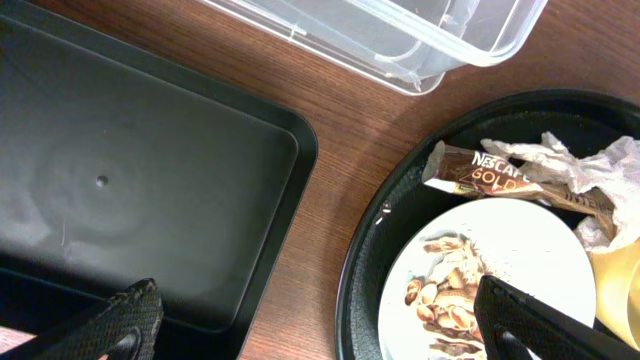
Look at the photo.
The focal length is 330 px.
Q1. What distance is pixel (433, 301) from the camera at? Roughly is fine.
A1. 26 cm

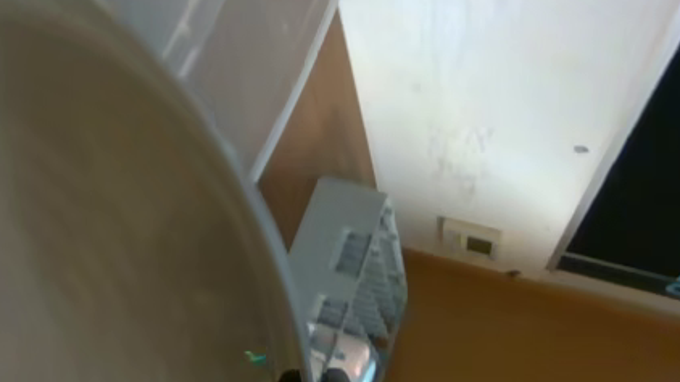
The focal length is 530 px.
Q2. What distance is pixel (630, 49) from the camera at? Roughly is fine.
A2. 59 cm

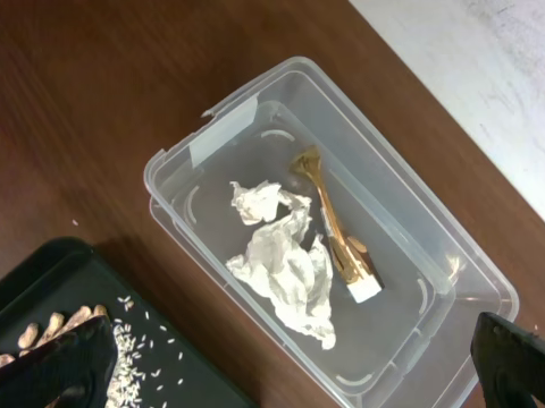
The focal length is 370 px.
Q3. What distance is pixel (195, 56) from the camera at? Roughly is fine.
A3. 43 cm

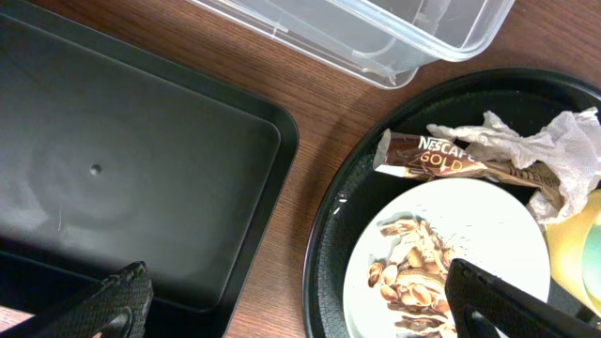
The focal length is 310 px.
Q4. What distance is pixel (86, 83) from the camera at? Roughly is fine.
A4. 23 cm

